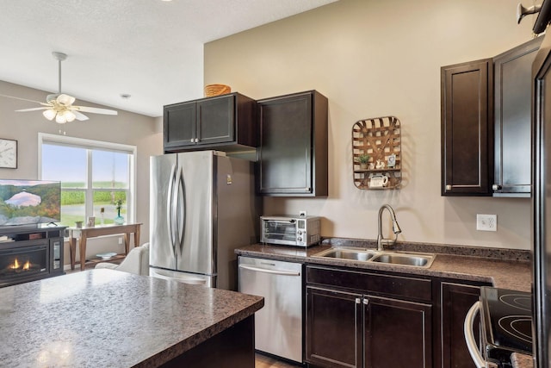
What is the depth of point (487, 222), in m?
2.334
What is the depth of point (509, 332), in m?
1.128
